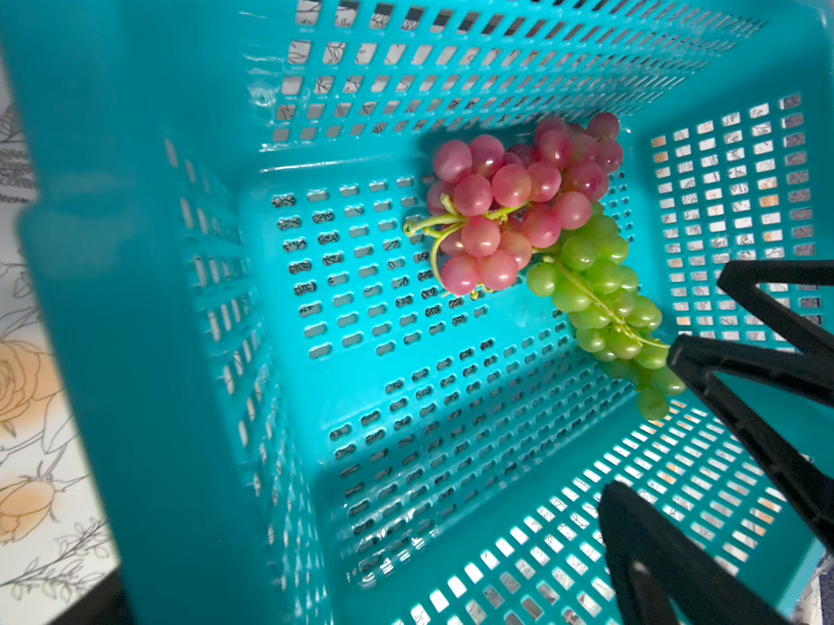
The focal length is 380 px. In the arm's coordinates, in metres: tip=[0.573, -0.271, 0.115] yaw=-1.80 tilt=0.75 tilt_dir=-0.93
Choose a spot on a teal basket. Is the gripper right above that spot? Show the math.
Teal basket: pixel (357, 445)
Going straight down, the gripper lands at: (313, 422)
Gap right in the image ≈ 0.021 m
Gap up in the image ≈ -0.012 m
Image right, in the arm's axes = (cos(yaw), sin(yaw)) = (cos(-1.80), sin(-1.80)) = (-0.227, -0.974)
Image up, in the arm's axes = (-sin(yaw), cos(yaw)) = (0.974, -0.227)
Move = gap right × image right + gap up × image up = 0.021 × (-0.227, -0.974) + (-0.012) × (0.974, -0.227) = (-0.016, -0.018) m
Goal = tip + move = (0.573, -0.271) + (-0.016, -0.018) = (0.557, -0.289) m
Length of the move = √((-0.016)² + (-0.018)²) = 0.024 m
Lined up (within 0.02 m)? 0.024 ≥ 0.02, so no
